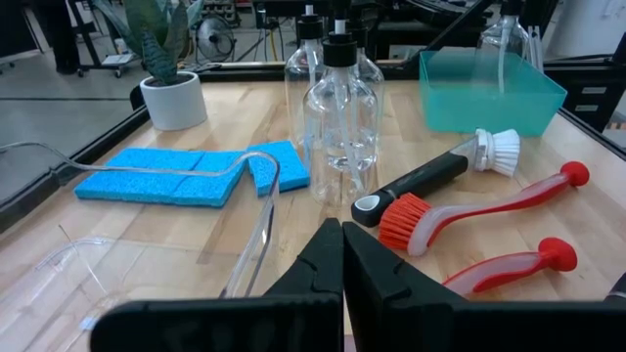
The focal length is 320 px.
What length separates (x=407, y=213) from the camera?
32.2cm

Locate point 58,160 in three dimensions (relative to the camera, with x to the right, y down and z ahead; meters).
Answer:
(-0.362, -0.026, 0.441)

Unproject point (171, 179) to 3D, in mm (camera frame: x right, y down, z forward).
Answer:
(-182, 0, 398)

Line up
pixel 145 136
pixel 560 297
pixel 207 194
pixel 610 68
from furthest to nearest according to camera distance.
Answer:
pixel 610 68, pixel 145 136, pixel 207 194, pixel 560 297

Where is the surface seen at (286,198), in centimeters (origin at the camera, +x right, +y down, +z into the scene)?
(-3.6, 2.3, 38.4)

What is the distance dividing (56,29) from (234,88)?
4434 mm

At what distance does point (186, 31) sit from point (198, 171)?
0.263 metres

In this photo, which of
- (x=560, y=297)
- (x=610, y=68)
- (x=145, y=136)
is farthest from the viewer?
(x=610, y=68)

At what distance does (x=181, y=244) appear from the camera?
0.331 metres

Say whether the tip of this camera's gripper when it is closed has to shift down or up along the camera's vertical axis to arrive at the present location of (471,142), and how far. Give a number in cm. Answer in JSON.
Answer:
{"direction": "up", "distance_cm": 6.7}

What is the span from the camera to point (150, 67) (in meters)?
0.513

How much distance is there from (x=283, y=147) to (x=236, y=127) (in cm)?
13.5

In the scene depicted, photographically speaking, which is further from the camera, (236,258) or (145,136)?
(145,136)

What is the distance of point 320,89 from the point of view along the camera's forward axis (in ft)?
1.025

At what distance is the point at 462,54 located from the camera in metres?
0.636

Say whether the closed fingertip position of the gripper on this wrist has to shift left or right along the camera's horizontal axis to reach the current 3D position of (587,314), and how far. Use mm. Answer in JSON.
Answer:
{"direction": "right", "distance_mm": 21}

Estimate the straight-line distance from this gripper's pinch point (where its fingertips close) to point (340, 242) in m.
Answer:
0.024

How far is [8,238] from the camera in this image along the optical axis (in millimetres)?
344

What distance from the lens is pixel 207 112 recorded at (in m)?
0.607

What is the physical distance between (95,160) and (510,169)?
0.578 metres

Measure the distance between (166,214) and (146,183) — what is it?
0.058 m

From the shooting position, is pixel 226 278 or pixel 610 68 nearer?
pixel 226 278

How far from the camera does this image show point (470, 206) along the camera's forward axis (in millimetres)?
328

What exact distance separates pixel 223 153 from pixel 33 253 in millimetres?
233

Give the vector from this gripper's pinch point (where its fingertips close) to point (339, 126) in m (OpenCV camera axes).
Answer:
(0.014, -0.071, 0.201)

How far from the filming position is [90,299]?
28.2 centimetres

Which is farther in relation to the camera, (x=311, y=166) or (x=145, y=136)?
(x=145, y=136)
